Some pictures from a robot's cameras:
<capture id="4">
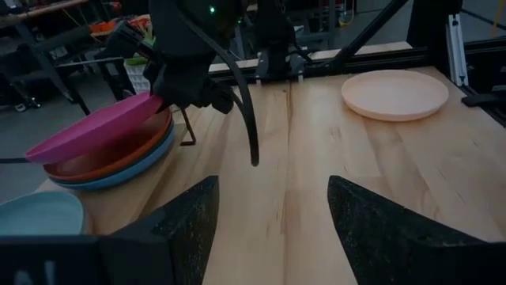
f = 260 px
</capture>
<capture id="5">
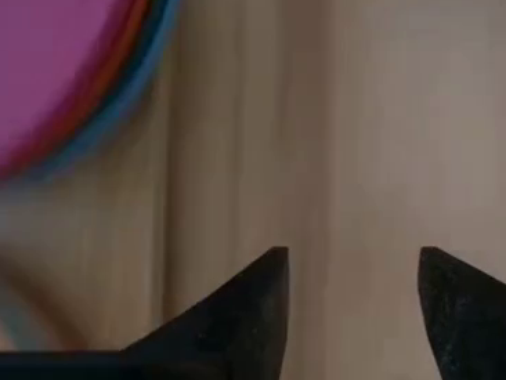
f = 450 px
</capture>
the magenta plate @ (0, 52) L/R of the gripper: left
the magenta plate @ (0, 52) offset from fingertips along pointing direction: 5.6 cm
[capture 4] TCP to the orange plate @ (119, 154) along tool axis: 22.8 cm
